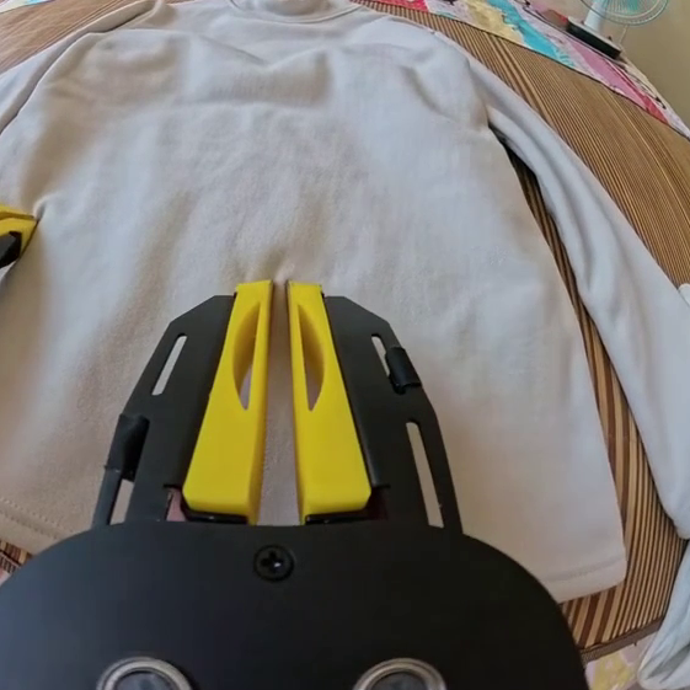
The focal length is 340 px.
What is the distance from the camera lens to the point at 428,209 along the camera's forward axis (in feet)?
0.655

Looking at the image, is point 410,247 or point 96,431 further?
point 410,247

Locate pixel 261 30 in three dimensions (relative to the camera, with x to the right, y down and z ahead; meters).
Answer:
(-0.080, -0.362, 0.283)

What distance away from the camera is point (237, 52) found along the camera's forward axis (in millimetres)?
239

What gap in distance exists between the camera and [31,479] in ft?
0.350

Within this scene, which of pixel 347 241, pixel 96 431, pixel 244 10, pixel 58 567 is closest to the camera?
pixel 58 567

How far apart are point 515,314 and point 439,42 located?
272 millimetres

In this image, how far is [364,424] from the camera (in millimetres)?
78

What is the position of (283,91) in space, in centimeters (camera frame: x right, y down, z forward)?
(-4.2, -20.1, 22.4)

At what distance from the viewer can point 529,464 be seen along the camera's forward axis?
162 mm

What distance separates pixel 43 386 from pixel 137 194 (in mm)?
126

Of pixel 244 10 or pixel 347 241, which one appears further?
pixel 244 10

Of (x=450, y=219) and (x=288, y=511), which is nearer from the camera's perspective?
(x=288, y=511)

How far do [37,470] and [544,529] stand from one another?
0.804 feet

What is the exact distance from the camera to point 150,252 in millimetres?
159

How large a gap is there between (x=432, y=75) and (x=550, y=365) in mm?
242

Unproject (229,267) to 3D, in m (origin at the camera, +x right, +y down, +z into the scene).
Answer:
(-0.059, -0.039, 0.165)

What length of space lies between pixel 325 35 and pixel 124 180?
0.309 meters

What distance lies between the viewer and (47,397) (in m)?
0.121

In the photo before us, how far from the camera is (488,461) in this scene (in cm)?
15.9

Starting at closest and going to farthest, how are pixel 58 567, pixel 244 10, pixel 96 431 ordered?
pixel 58 567
pixel 96 431
pixel 244 10

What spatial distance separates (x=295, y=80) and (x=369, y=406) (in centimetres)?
27.3

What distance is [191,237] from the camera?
0.167 metres
